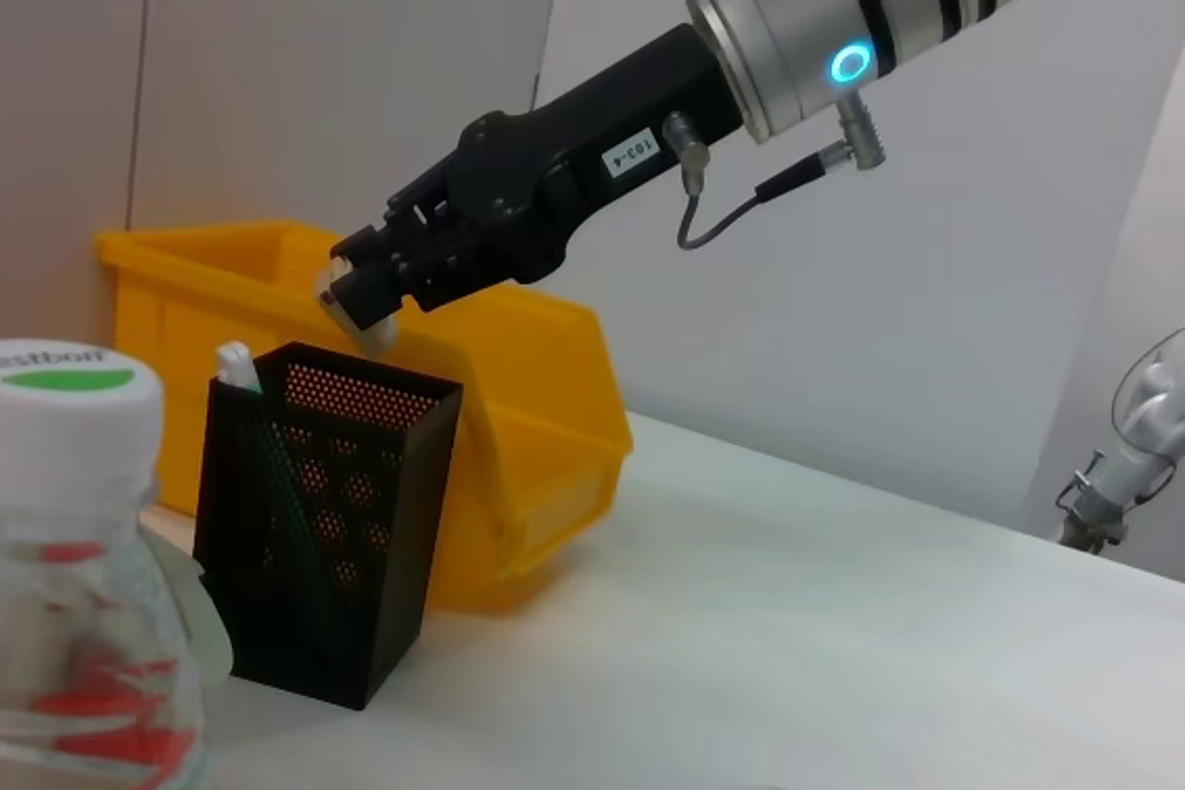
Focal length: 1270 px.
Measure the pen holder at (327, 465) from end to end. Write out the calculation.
Actual size ~ 12.9 cm
Edge pixels: (282, 688), (342, 356)
Size in pixels = sqrt((342 - 282)**2 + (688 - 356)**2) = 337 px
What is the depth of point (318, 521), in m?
0.442
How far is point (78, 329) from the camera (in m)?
0.557
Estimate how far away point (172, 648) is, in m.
0.213
